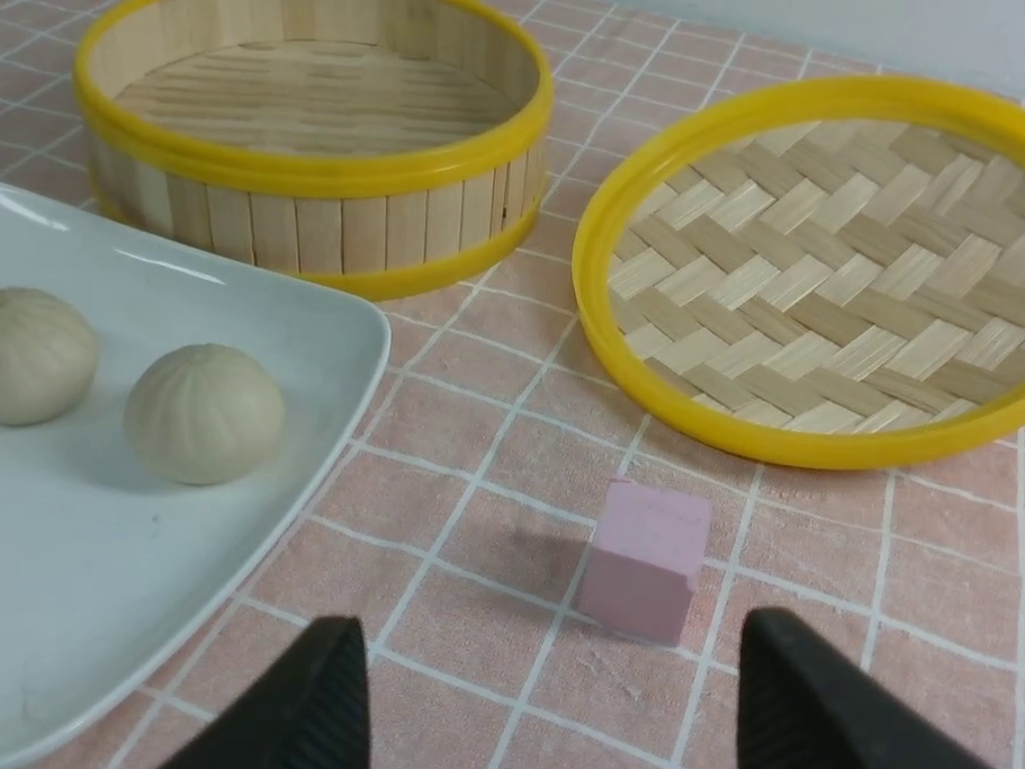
What's smaller in real life, the plate at (855,243) or the pink cube at (650,533)?
[a] the plate
[b] the pink cube
b
camera frame: the location of the pink cube at (650,533) relative to the plate at (855,243), as left/right, up/down, forward/back distances?
[a] 11.4 cm left, 11.6 cm up, 15.1 cm back
[b] 11.4 cm right, 11.6 cm up, 15.1 cm back
[c] 11.4 cm left, 11.6 cm down, 15.1 cm back
[d] 11.4 cm right, 11.6 cm down, 15.1 cm back
c
